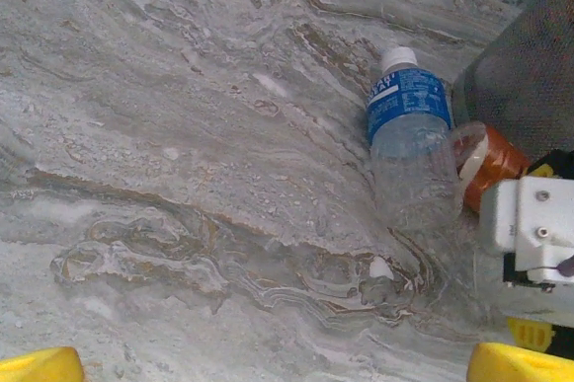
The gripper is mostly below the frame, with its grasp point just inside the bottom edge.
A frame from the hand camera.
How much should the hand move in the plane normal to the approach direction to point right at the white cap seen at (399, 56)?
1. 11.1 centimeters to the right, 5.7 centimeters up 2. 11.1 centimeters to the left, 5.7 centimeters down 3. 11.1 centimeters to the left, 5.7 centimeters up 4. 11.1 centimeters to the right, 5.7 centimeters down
1. 11.1 centimeters to the right, 5.7 centimeters up
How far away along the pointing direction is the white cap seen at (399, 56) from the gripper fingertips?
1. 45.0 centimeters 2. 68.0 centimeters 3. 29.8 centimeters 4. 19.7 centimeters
3. 29.8 centimeters
